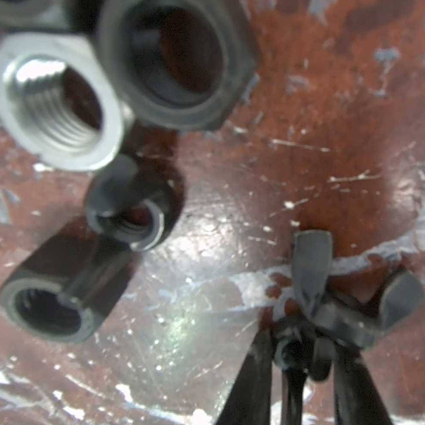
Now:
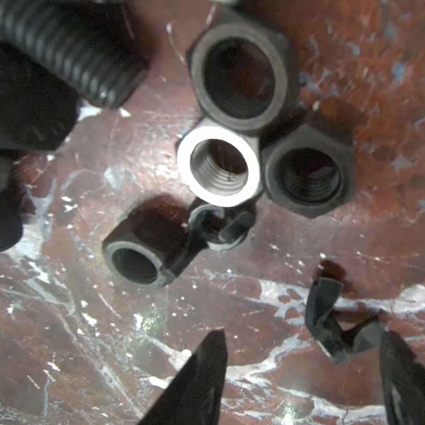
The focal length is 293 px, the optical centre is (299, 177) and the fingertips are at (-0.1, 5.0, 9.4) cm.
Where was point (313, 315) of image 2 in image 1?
[304, 291]
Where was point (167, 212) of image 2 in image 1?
[77, 229]
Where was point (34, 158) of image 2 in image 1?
out of view
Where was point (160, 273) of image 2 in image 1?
[81, 309]
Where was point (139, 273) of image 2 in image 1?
[64, 322]
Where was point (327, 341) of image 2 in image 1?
[341, 324]
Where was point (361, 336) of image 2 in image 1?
[387, 301]
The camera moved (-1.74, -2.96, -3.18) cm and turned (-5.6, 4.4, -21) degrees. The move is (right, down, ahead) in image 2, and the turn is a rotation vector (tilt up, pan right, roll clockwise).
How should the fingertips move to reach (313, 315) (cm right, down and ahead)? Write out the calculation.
Match in image 1: (304, 291)
Lens distortion: small
With the camera's turn undone = (304, 291) rotated by (5.6, -4.4, 21) degrees = (247, 251)
Disparity in x = 247 − 313 = -66 px
Pixels from centre = 247 − 299 = -52 px
Depth = (focal length × move right − pixels from centre × move ahead) / disparity = (293 × (-1.74) − (-52) × (-3.18)) / (-66) = (-509.82 − 165.36) / (-66) = -675.18 / (-66) = 10.2 cm
Right of the camera ≈ 0.5 cm
Down from the camera ≈ 4.5 cm
From the fingertips = (right, down, depth) − fingertips = (0.5, 4.5, 10.2) − (-0.1, 5.0, 9.4) = (0.6, -0.5, 0.8) cm
If I closed now, would that point be between the fingertips? maybe
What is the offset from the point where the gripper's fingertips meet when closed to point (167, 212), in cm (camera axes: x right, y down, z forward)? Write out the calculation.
Match in image 1: (77, 229)
Lens distortion: small
With the camera's turn undone = (77, 229) rotated by (5.6, -4.4, 21) degrees = (40, 111)
Disparity in x = 40 − 167 = -127 px
Pixels from centre = 40 − 299 = -259 px
Depth = (focal length × move right − pixels from centre × move ahead) / disparity = (293 × (-1.74) − (-259) × (-3.18)) / (-127) = (-509.82 − 823.62) / (-127) = -1333.44 / (-127) = 10.5 cm
Right of the camera = (x − centre x) × depth / focal length = (167 − 299) × 10.5 / 293 = -4.7 cm
Down from the camera = (y − centre y) × depth / focal length = (212 − 177) × 10.5 / 293 = 1.3 cm
From the fingertips = (right, down, depth) − fingertips = (-4.7, 1.3, 10.5) − (-0.1, 5.0, 9.4) = (-4.6, -3.7, 1.1) cm
If I closed now, would that point be between the fingertips? no
